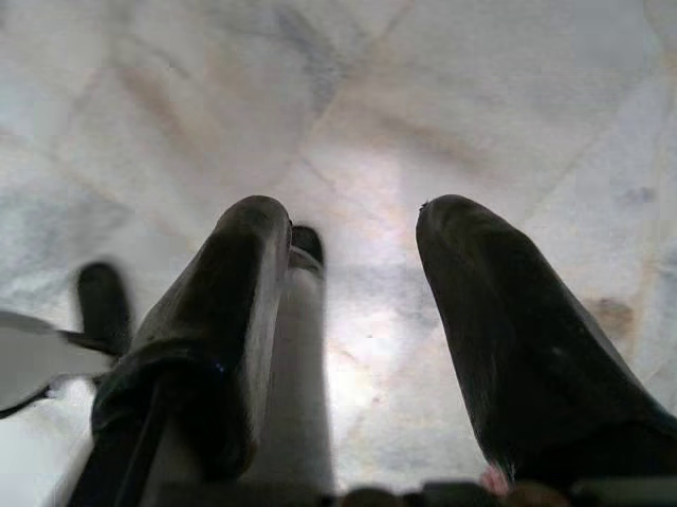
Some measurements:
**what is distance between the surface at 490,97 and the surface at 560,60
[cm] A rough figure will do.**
Approximately 11 cm

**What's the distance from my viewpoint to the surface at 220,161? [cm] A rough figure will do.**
Approximately 59 cm

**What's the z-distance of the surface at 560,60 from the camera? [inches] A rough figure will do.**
Approximately 23 in

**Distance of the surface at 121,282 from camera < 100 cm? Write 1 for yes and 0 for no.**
1

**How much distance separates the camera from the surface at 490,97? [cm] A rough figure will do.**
Approximately 58 cm

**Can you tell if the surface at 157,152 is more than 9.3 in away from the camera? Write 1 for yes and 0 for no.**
1

